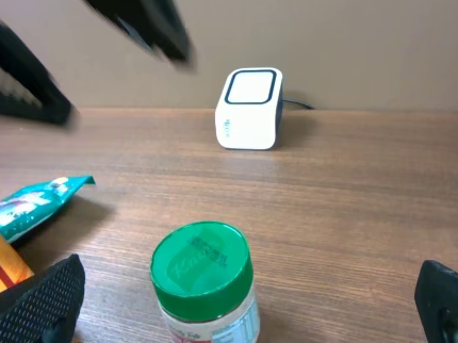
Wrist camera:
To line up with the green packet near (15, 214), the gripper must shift left.
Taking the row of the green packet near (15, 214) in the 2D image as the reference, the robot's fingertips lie below it.
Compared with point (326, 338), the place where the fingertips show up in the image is higher.
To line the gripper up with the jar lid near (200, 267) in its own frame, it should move 3.1cm left and 8.5cm down.
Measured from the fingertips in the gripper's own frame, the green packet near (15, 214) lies 24.5cm left, 13.7cm down and 22.2cm forward.
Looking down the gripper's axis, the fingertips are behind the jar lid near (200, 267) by 9.3cm.
